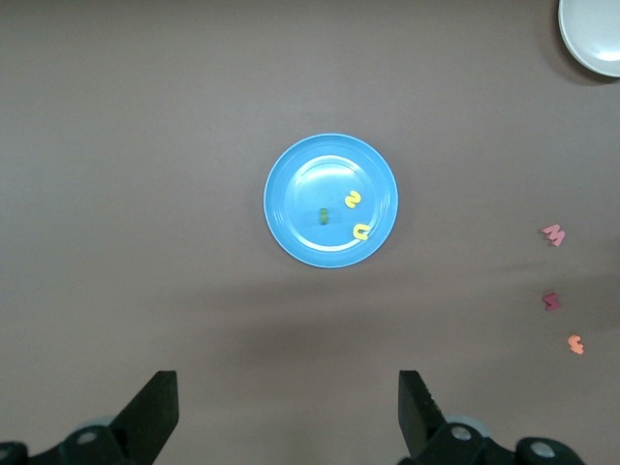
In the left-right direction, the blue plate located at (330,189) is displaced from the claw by 4 centimeters right.
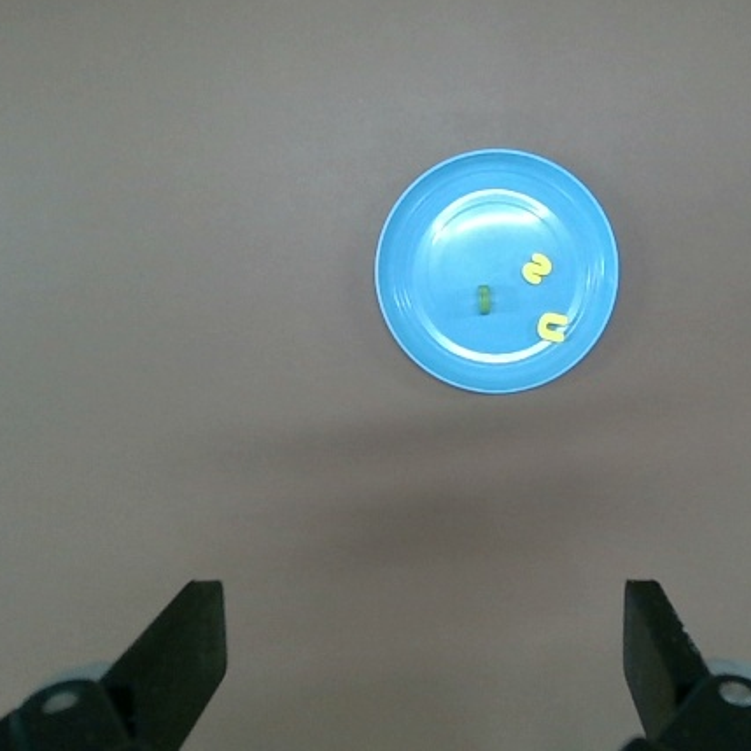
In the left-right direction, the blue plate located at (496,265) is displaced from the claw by 3 centimeters right.
